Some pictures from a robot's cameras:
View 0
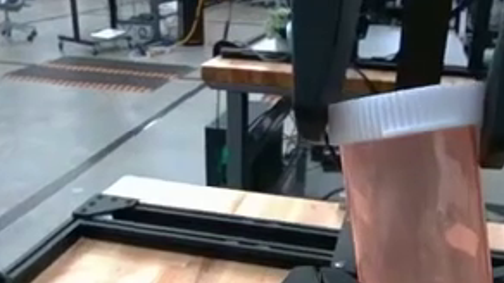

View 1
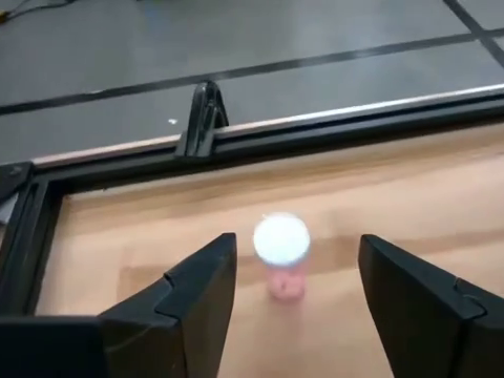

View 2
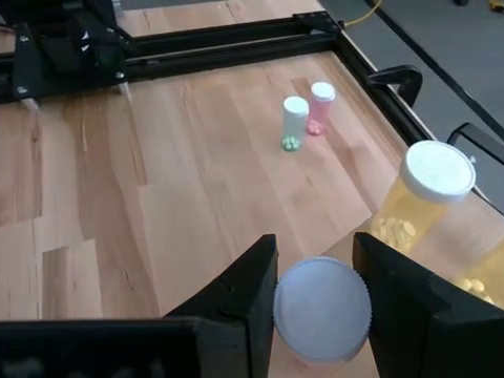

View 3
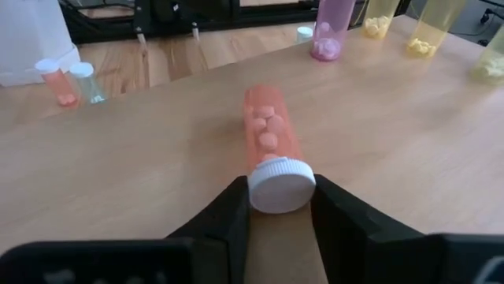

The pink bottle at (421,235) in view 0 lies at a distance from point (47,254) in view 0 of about 1.8 ft.
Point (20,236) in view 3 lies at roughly 0.3 ft from the camera.
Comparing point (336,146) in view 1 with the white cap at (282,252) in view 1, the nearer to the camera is the white cap at (282,252) in view 1.
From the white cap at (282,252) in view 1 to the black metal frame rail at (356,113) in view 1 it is 0.5 ft.
